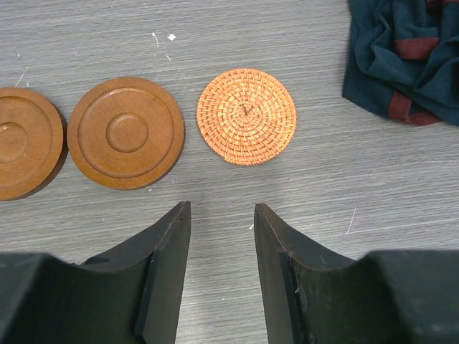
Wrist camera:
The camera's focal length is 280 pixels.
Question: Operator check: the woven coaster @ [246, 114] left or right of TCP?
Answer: right

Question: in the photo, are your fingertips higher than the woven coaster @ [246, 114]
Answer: no

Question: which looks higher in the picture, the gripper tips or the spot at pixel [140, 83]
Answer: the spot at pixel [140, 83]

